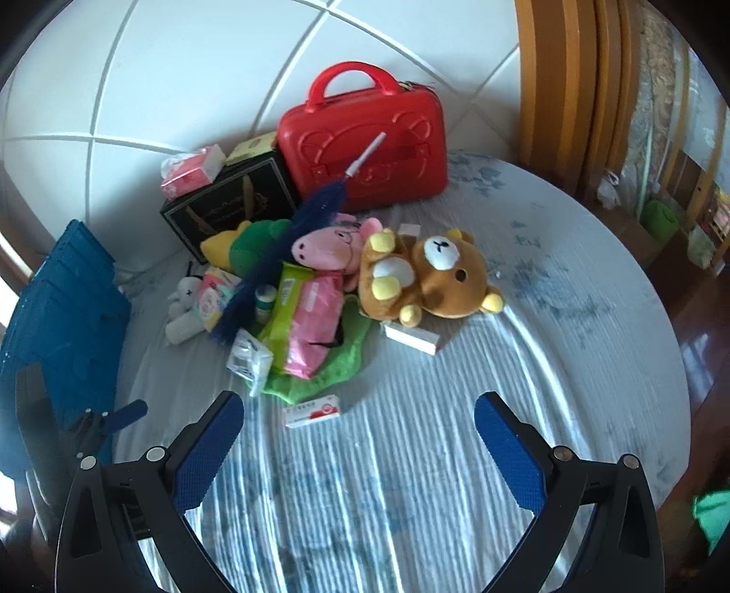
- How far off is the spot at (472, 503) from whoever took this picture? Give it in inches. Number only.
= 9.7
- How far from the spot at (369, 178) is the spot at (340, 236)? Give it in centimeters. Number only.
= 17.7
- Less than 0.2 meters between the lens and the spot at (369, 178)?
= No
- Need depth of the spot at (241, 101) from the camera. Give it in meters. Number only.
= 0.433
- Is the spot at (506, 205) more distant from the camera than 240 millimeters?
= Yes
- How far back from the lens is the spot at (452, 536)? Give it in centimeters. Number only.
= 23.0
